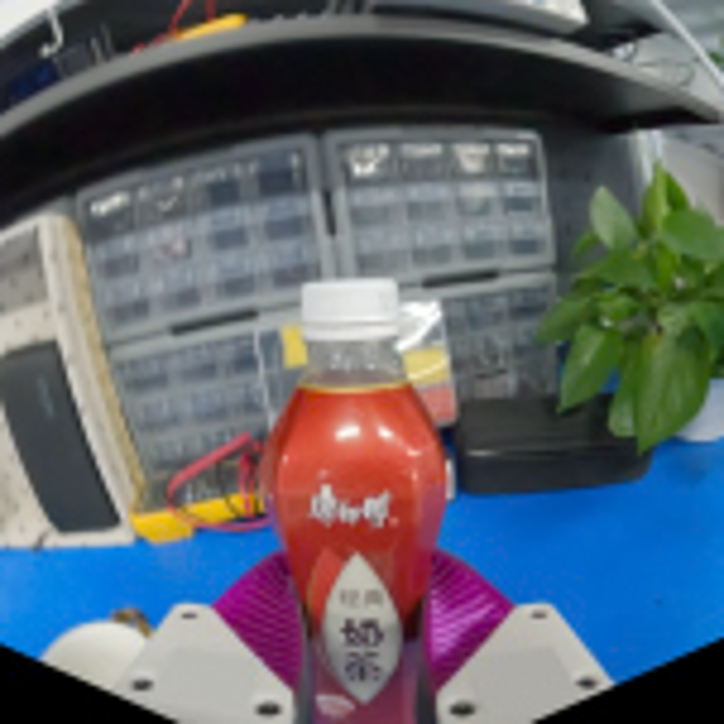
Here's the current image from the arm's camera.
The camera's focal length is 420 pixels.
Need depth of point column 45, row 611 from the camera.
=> 255 mm.
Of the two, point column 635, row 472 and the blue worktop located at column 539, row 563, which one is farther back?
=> Point column 635, row 472.
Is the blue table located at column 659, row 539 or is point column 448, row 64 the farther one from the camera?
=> Point column 448, row 64.
